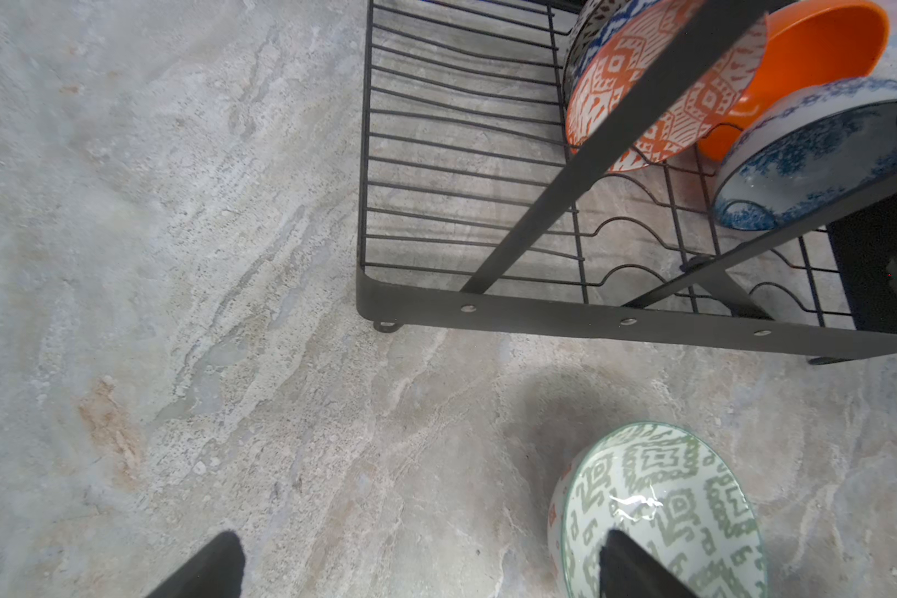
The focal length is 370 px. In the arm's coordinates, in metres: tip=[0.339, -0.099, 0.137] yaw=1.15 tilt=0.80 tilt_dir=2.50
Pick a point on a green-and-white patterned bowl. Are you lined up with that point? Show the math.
Green-and-white patterned bowl: pixel (648, 482)
Where the gripper would land if it went straight down: (377, 499)
Error right in the picture ≈ 0.166 m
Error up in the picture ≈ 0.005 m
Picture right, in the arm's axes = (cos(yaw), sin(yaw)) = (cos(1.15), sin(1.15)) = (0.408, 0.913)
Picture up, in the arm's axes = (-sin(yaw), cos(yaw)) = (-0.913, 0.408)
Move = error right × picture right + error up × picture up = 0.166 × (0.408, 0.913) + 0.005 × (-0.913, 0.408) = (0.063, 0.154) m
Goal = tip + move = (0.339, -0.099) + (0.063, 0.154) = (0.402, 0.055) m
Length of the move = √(0.063² + 0.154²) = 0.166 m
Lined up (within 0.02 m)? 0.166 ≥ 0.02, so no
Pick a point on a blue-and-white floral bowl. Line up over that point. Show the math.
Blue-and-white floral bowl: pixel (824, 143)
Where the gripper would land if it went straight down: (377, 499)
Error right in the picture ≈ 0.328 m
Error up in the picture ≈ 0.234 m
Picture right, in the arm's axes = (cos(yaw), sin(yaw)) = (cos(1.15), sin(1.15)) = (0.408, 0.913)
Picture up, in the arm's axes = (-sin(yaw), cos(yaw)) = (-0.913, 0.408)
Move = error right × picture right + error up × picture up = 0.328 × (0.408, 0.913) + 0.234 × (-0.913, 0.408) = (-0.080, 0.395) m
Goal = tip + move = (0.339, -0.099) + (-0.080, 0.395) = (0.259, 0.296) m
Length of the move = √((-0.080)² + 0.395²) = 0.403 m
Lined up already (within 0.02 m)? 0.403 ≥ 0.02, so no
